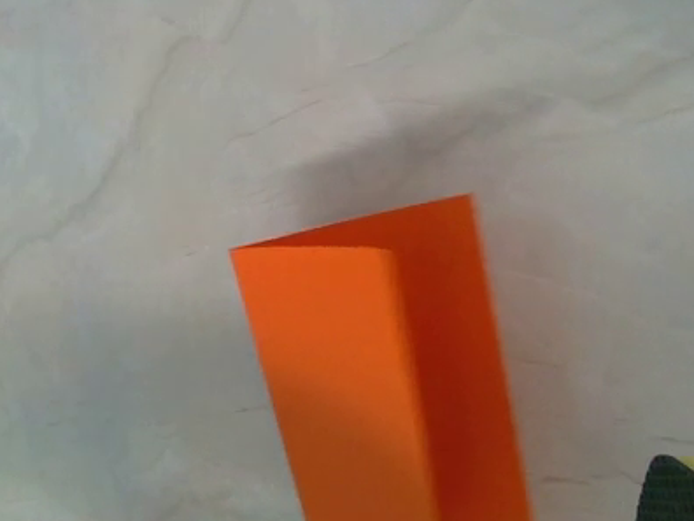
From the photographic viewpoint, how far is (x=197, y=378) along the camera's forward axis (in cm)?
34.8

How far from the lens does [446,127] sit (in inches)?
9.77

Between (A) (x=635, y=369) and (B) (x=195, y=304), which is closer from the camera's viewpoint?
(A) (x=635, y=369)

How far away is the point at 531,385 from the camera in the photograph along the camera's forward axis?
0.242m

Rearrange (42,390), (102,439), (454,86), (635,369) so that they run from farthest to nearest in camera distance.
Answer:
(42,390) → (102,439) → (454,86) → (635,369)

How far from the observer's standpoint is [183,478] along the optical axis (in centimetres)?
36.5

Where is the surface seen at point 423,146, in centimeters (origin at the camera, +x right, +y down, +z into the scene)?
(2.8, -4.2, 25.5)

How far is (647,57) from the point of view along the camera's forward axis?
207 millimetres

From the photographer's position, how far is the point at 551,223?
9.07 inches

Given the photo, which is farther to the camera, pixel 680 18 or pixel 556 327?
pixel 556 327

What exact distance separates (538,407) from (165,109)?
0.730 feet

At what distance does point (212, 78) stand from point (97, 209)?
11.9 cm

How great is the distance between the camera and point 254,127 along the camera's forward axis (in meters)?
0.303

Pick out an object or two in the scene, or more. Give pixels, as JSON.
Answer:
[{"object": "loosely folded sheet", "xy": [398, 425]}]

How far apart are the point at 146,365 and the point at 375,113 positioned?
198 millimetres

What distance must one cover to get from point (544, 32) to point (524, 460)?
14.5 centimetres

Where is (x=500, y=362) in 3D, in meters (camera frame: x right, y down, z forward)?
(0.053, 0.035, 0.247)

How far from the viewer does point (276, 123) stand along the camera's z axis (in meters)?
0.296
